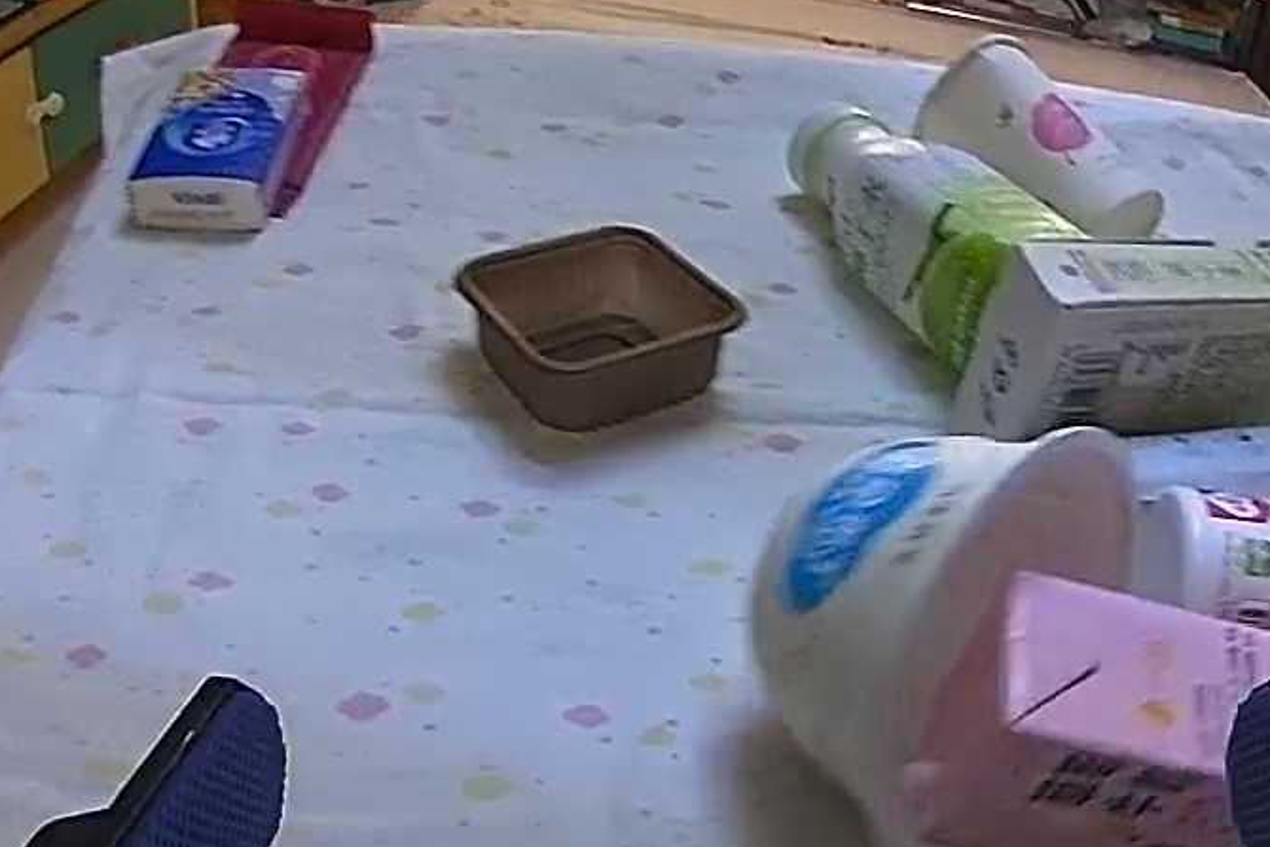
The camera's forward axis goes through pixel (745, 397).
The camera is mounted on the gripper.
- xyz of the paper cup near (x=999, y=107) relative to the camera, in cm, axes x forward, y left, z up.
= 40.8, -9.2, 9.8
